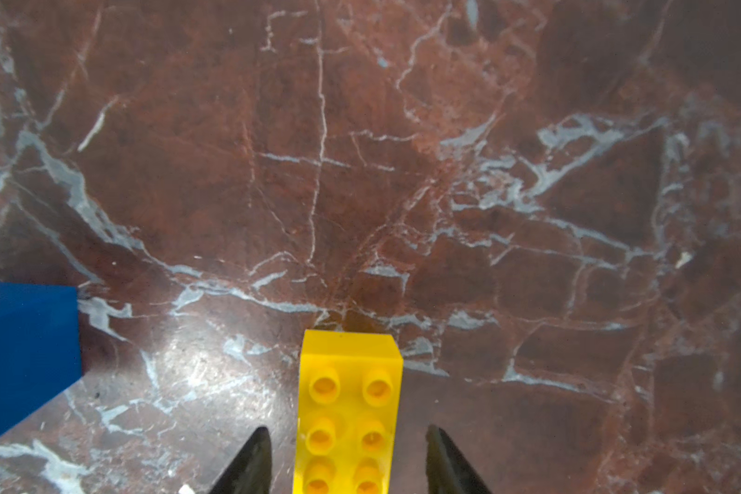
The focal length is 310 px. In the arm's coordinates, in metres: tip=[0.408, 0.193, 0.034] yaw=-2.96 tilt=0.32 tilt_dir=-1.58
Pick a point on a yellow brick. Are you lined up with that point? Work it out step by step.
Yellow brick: pixel (352, 365)
Where the gripper would land: (348, 433)
Gap right in the picture ≈ 0.001 m
Gap up in the picture ≈ 0.021 m
Picture right, in the arm's axes = (cos(yaw), sin(yaw)) = (cos(-2.96), sin(-2.96)) = (-0.984, -0.181)
Picture up, in the arm's axes = (-sin(yaw), cos(yaw)) = (0.181, -0.984)
Move = gap right × picture right + gap up × picture up = 0.001 × (-0.984, -0.181) + 0.021 × (0.181, -0.984) = (0.003, -0.021) m
New position = tip + move = (0.408, 0.193) + (0.003, -0.021) = (0.411, 0.172) m
Length of the move = √(0.003² + (-0.021)²) = 0.021 m
Lined up (within 0.02 m)? 0.021 ≥ 0.02, so no
